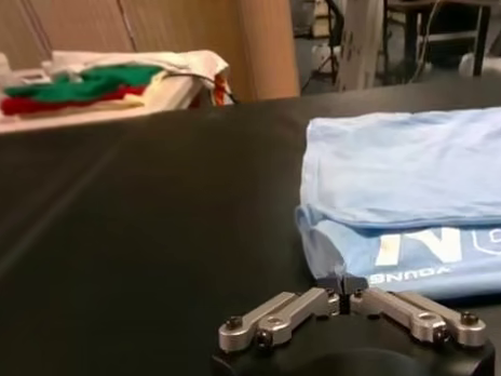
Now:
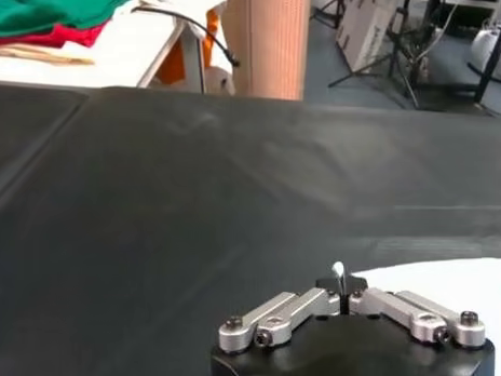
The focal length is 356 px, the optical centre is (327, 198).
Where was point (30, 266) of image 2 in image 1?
[132, 183]
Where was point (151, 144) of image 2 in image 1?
[186, 132]
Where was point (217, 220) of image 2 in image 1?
[227, 153]
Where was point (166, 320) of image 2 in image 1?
[203, 188]
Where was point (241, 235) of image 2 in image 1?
[241, 156]
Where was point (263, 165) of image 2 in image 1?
[254, 129]
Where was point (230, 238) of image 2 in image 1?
[235, 158]
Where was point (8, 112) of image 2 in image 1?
[101, 134]
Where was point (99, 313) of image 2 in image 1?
[170, 191]
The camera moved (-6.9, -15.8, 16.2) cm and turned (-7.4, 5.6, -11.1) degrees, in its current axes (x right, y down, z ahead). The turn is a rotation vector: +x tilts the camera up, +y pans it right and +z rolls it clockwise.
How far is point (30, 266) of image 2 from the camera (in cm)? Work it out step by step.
In image 1: (132, 183)
Lens distortion: small
Corrected for the turn = (132, 183) rotated by (7.4, -5.6, 11.1) degrees = (91, 90)
Parallax in y = 90 - 266 = -176 px
Pixels from centre = 90 - 198 = -108 px
Depth = (focal length · move down - pixels from centre · move ahead) / parallax = (356 · (-15.8) - (-108) · 16.2) / (-176) = (-5624.8 - (-1749.6)) / (-176) = -3875.2 / (-176) = 22.0 cm
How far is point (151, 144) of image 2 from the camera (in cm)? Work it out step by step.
In image 1: (186, 132)
Lens distortion: small
Corrected for the turn = (186, 132) rotated by (7.4, -5.6, 11.1) degrees = (159, 47)
Parallax in y = 47 - 144 = -97 px
Pixels from centre = 47 - 198 = -151 px
Depth = (focal length · move down - pixels from centre · move ahead) / parallax = (356 · (-15.8) - (-151) · 16.2) / (-97) = (-5624.8 - (-2446.2)) / (-97) = -3178.6 / (-97) = 32.8 cm
